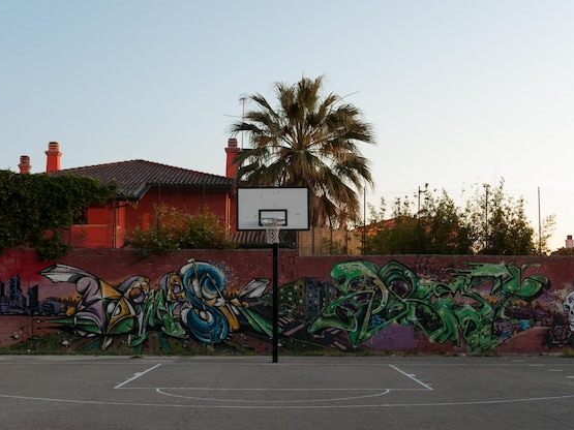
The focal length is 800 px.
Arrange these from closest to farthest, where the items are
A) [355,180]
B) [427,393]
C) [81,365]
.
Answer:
[427,393] → [81,365] → [355,180]

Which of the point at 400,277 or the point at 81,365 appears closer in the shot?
the point at 81,365

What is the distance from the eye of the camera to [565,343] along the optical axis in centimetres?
2345

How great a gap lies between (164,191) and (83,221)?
733cm

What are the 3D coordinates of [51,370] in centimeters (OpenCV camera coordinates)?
(-523, 346, 1762)

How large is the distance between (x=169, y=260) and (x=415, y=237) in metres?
7.76

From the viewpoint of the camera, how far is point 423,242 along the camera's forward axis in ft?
82.4

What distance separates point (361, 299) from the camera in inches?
911

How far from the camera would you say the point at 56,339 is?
22.9 meters

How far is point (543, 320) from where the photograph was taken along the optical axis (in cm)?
2344

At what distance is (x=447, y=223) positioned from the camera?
1006 inches

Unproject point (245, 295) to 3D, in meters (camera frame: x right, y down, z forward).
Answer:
(-1.20, 2.32, 23.11)

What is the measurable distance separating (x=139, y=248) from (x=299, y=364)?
6320mm

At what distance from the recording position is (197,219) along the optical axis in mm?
24209

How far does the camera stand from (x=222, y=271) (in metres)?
23.2

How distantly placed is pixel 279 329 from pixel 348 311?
2.04m

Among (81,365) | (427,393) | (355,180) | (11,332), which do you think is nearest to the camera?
(427,393)

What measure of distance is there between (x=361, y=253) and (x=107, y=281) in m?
7.72

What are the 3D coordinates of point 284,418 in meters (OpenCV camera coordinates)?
(-0.03, 2.80, 11.00)

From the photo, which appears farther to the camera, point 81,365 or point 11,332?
point 11,332

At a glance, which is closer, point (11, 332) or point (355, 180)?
point (11, 332)

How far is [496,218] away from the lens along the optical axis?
2583cm

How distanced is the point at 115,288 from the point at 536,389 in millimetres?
12738
